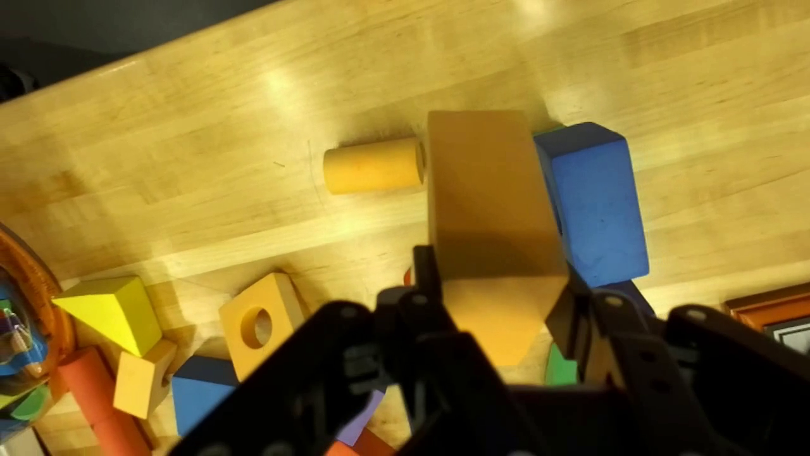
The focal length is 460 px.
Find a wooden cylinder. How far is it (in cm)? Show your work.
Position in the image: (373, 166)
Edges: (370, 143), (377, 191)
Apparent span = √((377 - 370)² + (191 - 143)²) = 49 px
Physical span ≈ 3.8 cm
Depth = focal length × physical span / apparent span = 460 × 3.8 / 49 = 35.7 cm
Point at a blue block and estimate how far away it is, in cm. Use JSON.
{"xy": [601, 209], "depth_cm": 23.2}
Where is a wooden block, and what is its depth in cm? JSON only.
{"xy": [490, 190], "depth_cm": 14.6}
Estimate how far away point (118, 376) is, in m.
0.467
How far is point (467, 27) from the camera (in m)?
0.352
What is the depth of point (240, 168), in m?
0.414
